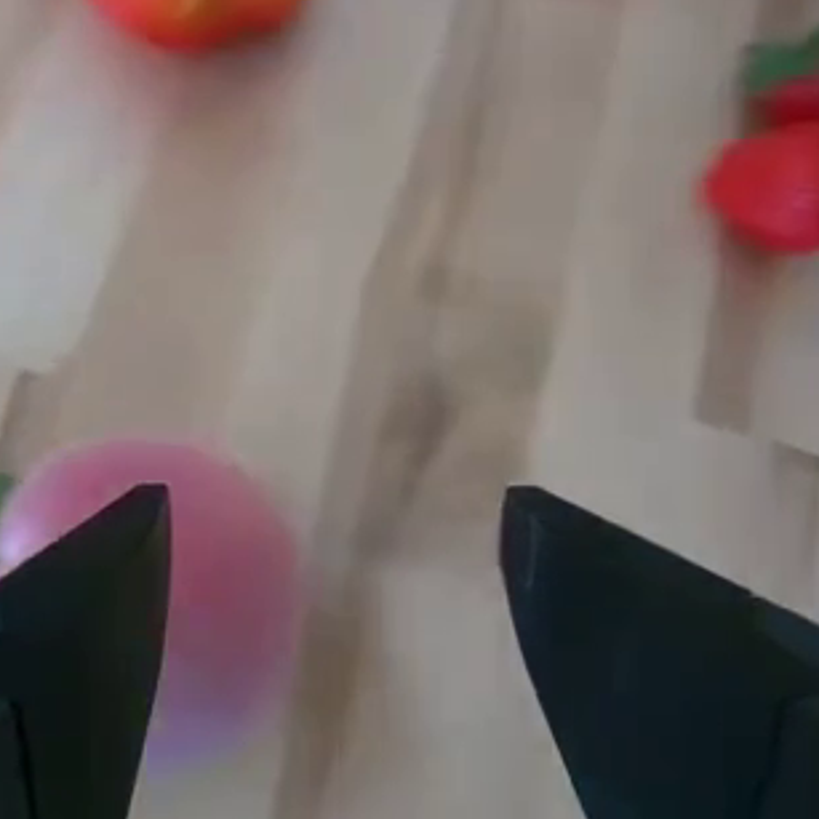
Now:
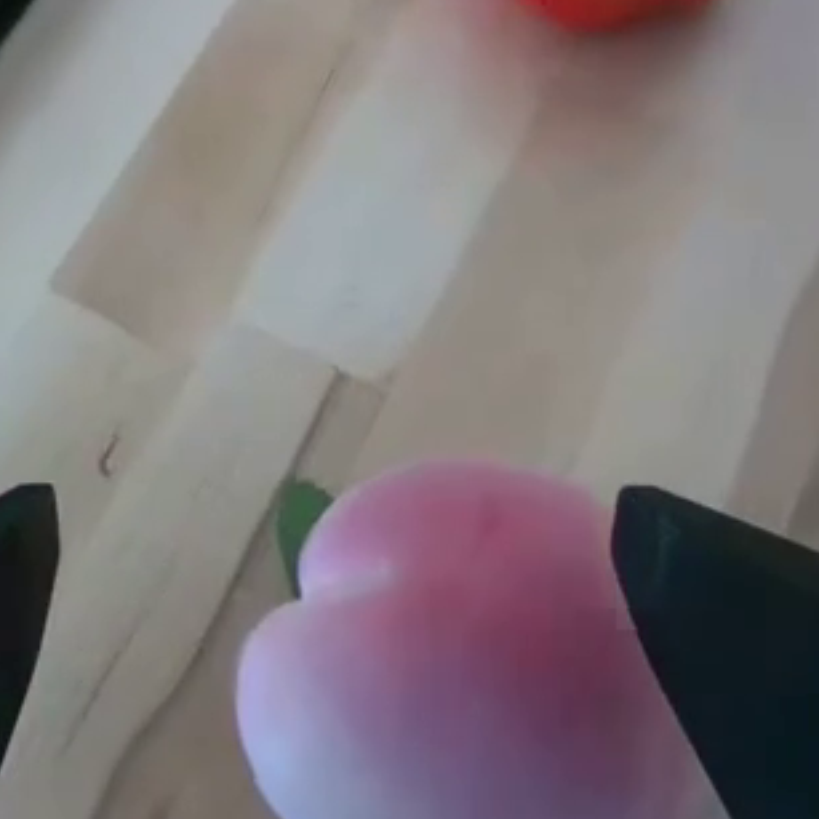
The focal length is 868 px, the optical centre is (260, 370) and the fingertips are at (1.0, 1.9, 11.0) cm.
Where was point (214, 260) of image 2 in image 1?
out of view
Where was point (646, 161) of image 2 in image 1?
[254, 162]
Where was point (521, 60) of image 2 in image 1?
[145, 83]
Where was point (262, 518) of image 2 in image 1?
out of view
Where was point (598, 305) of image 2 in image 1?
[226, 288]
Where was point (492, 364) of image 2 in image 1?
[147, 347]
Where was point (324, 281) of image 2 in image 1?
[1, 296]
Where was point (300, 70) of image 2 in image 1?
out of view
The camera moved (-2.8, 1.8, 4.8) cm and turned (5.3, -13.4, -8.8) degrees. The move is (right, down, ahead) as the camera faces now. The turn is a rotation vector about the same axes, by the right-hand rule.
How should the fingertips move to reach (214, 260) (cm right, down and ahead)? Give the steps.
Match in image 1: out of view, so can't triangulate
Estimated depth ~ 21.2 cm
Right of the camera = (x - centre x) * depth / focal length = (214 - 260) * 21.2 / 868 = -1.1 cm
Down from the camera = (y - centre y) * depth / focal length = (260 - 370) * 21.2 / 868 = -2.7 cm
From the fingertips = (right, down, depth) - fingertips = (-1.1, -2.7, 21.2) - (1.0, 1.9, 11.0) = (-2.1, -4.6, 10.2) cm
Between the fingers? no
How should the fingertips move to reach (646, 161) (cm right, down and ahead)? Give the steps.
Match in image 1: (254, 162)
Lens distortion: small
With the camera's turn undone = (254, 162) rotated by (-5.3, 13.4, 8.8) degrees = (485, 258)
Disparity in x = 485 - 646 = -161 px
Pixels from centre = 485 - 260 = 225 px
Depth = (focal length * move right - pixels from centre * move ahead) / disparity = (868 * (-2.8) - 225 * 4.8) / (-161) = (-2430.4 - 1080) / (-161) = -3510.4 / (-161) = 21.8 cm
Right of the camera = (x - centre x) * depth / focal length = (646 - 260) * 21.8 / 868 = 9.7 cm
Down from the camera = (y - centre y) * depth / focal length = (161 - 370) * 21.8 / 868 = -5.2 cm
From the fingertips = (right, down, depth) - fingertips = (9.7, -5.2, 21.8) - (1.0, 1.9, 11.0) = (8.7, -7.1, 10.8) cm
Between the fingers? no
